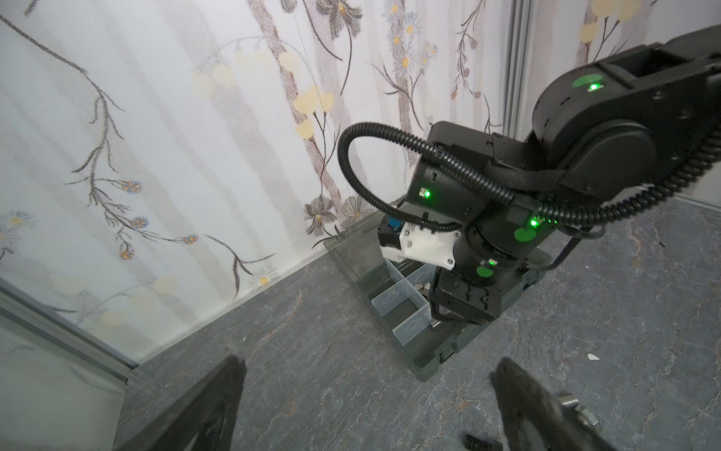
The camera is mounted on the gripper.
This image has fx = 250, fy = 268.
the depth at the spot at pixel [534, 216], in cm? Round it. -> 17 centimetres
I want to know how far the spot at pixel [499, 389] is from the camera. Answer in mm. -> 90 millimetres
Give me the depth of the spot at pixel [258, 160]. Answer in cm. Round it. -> 51 centimetres
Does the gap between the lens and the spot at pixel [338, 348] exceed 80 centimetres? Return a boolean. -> False
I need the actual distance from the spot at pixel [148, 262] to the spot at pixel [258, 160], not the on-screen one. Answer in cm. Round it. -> 28 centimetres
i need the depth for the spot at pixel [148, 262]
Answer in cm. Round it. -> 48 centimetres
